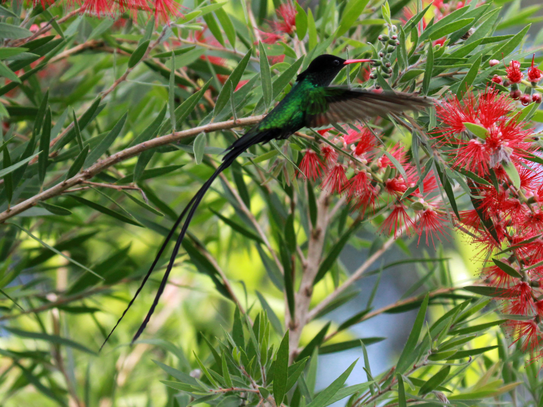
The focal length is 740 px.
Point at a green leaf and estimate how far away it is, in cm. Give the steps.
Location: (49, 339)
Edge pixels: (4, 327), (95, 352)
Apparent size = √((95 − 4)² + (352 − 327)²) = 94 px
Real size ≈ 6.5 cm
Distance = focal length × real size / apparent size = 740 × 6.5 / 94 = 51.2 cm
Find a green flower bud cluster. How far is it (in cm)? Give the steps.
Location: (384, 56)
Edge pixels: (376, 78), (392, 33)
Apparent size = √((392 − 376)² + (78 − 33)²) = 48 px
Real size ≈ 2.5 cm
Distance = focal length × real size / apparent size = 740 × 2.5 / 48 = 38.5 cm
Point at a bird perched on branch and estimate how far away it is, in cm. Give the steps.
Location: (289, 122)
Edge pixels: (105, 342), (371, 60)
Apparent size = √((371 − 105)² + (342 − 60)²) = 388 px
Real size ≈ 21.5 cm
Distance = focal length × real size / apparent size = 740 × 21.5 / 388 = 41.0 cm
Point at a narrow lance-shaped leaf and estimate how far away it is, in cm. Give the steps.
Location: (44, 146)
Edge pixels: (41, 184), (48, 108)
Apparent size = √((48 − 41)² + (184 − 108)²) = 76 px
Real size ≈ 4.1 cm
Distance = focal length × real size / apparent size = 740 × 4.1 / 76 = 39.9 cm
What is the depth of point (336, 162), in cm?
43.2
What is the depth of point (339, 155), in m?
0.431
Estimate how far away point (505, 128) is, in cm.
37.3
